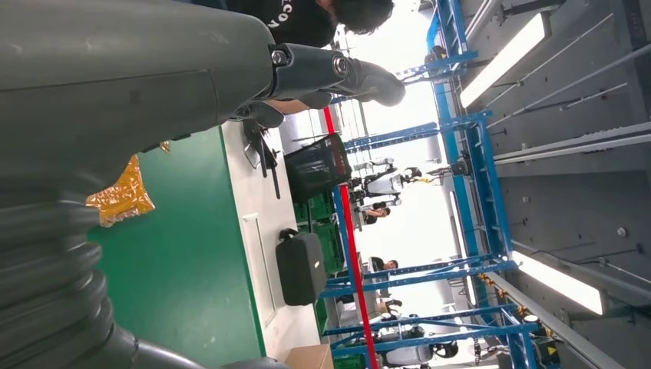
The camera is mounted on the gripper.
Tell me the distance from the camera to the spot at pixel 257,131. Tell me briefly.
Around 38.4 in.
